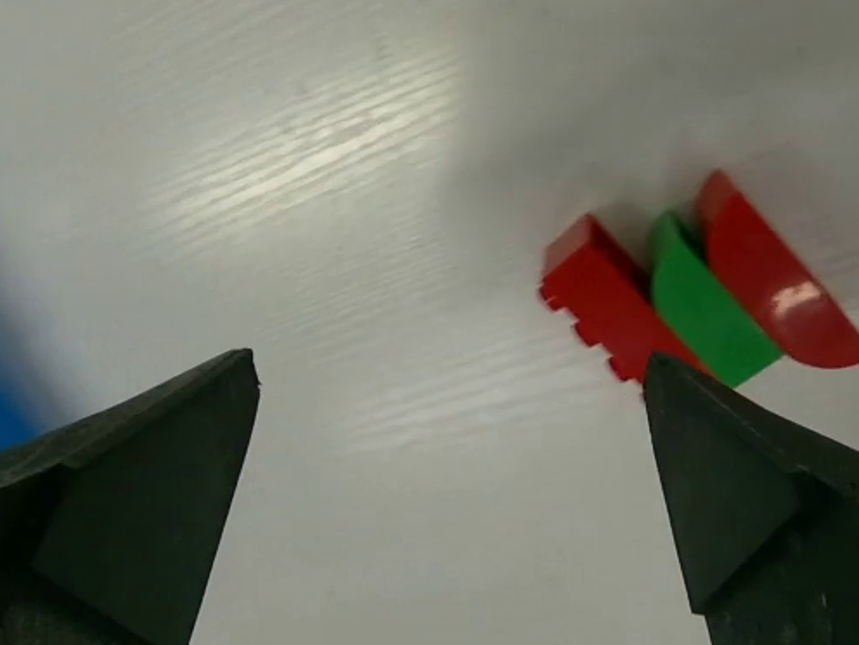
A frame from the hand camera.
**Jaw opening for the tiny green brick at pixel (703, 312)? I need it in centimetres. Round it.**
2 cm.

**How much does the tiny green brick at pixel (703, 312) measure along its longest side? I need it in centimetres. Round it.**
5 cm.

